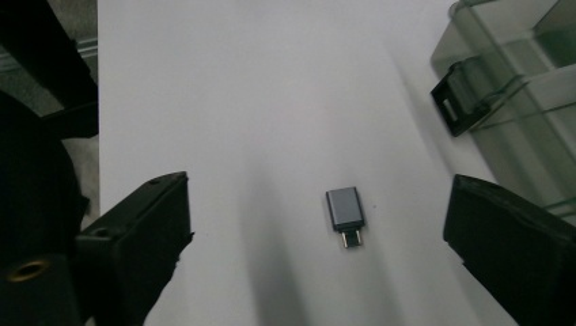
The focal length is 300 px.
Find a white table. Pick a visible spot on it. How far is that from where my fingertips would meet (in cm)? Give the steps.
Where the fingertips would meet: at (310, 180), depth ≈ 11.2 cm
White table: at (238, 102), depth ≈ 16.7 cm
Forward = object depth - fingertip depth = 16.7 - 11.2 = 5.5 cm
Right of the fingertips ≈ -3.7 cm
Down from the fingertips ≈ -4.1 cm
Straight-line distance = √(forward² + right² + down²) = √(5.5² + (-3.7)² + (-4.1)²) = 7.8 cm
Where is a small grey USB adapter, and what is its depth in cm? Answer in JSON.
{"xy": [347, 208], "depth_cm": 13.4}
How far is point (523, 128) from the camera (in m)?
0.113
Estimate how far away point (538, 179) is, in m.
0.114
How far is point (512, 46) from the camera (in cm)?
16.8
